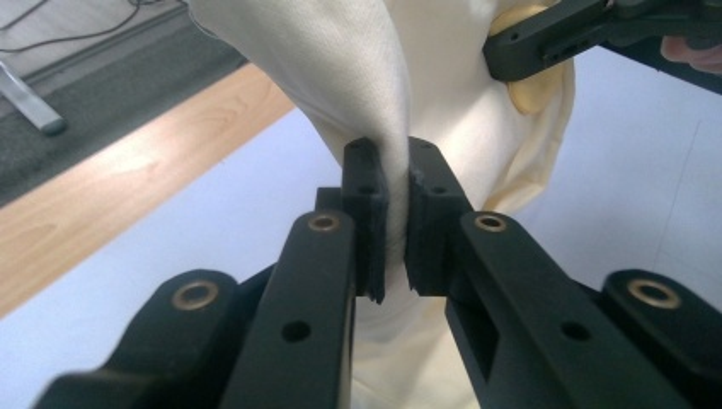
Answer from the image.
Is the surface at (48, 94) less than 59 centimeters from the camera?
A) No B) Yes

A)

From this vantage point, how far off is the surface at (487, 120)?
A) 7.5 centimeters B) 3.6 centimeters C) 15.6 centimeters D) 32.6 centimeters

C)

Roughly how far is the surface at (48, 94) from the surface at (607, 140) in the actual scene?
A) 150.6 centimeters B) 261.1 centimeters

A)

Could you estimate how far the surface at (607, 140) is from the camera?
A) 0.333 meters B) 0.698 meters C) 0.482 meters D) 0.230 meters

A)

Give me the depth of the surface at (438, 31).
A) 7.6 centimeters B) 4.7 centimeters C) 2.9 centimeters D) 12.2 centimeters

D)

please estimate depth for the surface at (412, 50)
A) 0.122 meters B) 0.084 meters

A)

